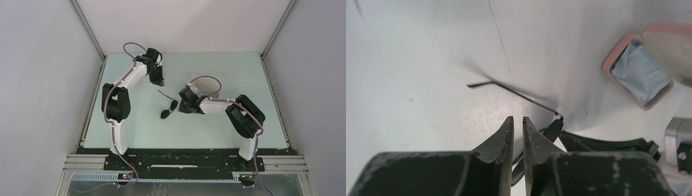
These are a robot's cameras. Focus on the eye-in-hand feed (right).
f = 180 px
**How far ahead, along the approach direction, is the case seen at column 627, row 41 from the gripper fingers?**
0.137 meters

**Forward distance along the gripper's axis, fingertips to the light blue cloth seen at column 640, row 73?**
0.133 meters

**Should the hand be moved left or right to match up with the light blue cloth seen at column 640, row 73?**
right

